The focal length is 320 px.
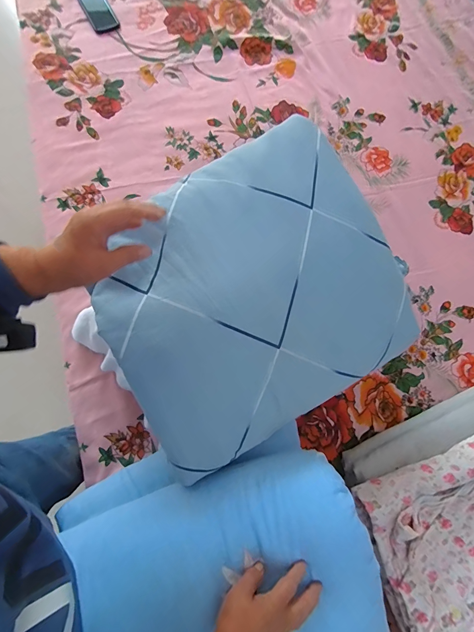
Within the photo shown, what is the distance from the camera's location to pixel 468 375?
78.4 cm

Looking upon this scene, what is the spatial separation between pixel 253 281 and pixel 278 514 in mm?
347

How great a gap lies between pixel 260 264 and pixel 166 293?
142mm

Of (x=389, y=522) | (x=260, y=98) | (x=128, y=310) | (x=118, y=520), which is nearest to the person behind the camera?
(x=128, y=310)

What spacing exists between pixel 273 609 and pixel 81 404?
0.522 metres

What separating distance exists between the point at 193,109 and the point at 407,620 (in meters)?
1.279

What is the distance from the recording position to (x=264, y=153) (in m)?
0.532

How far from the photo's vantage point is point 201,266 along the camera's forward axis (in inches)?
18.07

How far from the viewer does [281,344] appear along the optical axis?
0.481m

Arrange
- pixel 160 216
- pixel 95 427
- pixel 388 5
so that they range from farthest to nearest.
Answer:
pixel 388 5 → pixel 95 427 → pixel 160 216

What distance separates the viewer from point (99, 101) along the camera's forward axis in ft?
2.943

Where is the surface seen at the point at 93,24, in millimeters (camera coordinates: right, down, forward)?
(-428, -868, 949)

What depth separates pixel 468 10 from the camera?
3.465ft

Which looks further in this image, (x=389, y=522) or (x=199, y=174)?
(x=389, y=522)

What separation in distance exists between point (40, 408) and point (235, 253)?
2.966ft

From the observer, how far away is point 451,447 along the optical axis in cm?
65.5

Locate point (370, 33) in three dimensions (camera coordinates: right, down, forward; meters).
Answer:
(0.427, -0.905, 1.020)

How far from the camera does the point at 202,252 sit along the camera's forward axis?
0.461 meters

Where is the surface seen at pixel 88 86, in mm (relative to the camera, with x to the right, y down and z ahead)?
(-423, -653, 907)

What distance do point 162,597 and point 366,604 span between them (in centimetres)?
30.6

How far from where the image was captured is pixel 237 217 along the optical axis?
1.539 feet

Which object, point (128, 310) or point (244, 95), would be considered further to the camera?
point (244, 95)

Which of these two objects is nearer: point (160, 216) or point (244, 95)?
point (160, 216)
